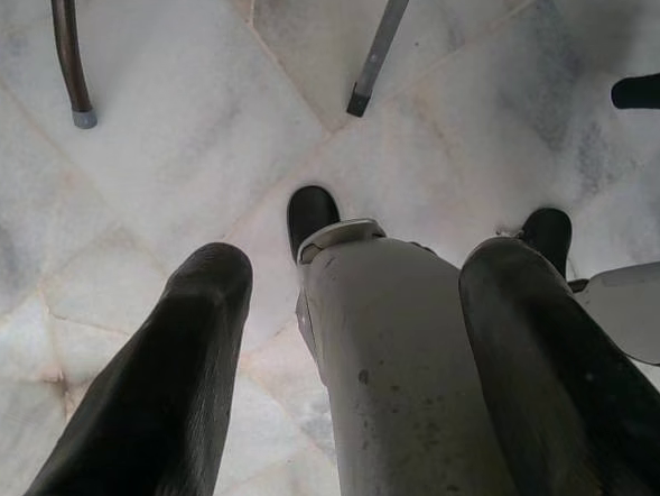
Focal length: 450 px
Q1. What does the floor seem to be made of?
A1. The floor seems to be made of polished stone, such as marble.

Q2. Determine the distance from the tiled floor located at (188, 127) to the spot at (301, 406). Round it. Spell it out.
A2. Sixteen inches

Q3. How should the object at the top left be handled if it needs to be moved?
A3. Grip it firmly above its end cap and move it slowly, since it may be attached to something larger out of view.

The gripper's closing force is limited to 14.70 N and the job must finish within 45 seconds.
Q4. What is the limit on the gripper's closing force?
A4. The closing force is limited to 14.70 N.

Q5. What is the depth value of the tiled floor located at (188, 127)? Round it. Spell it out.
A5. Twenty-two inches

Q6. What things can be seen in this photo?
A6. There are two dark gripper fingers, a scuffed grey part between them, some rounded black pieces, two thin legs with end caps, and a pale floor with seams.

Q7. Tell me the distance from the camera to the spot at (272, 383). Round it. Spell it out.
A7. Twenty-four inches

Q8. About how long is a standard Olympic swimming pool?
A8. 50 metres

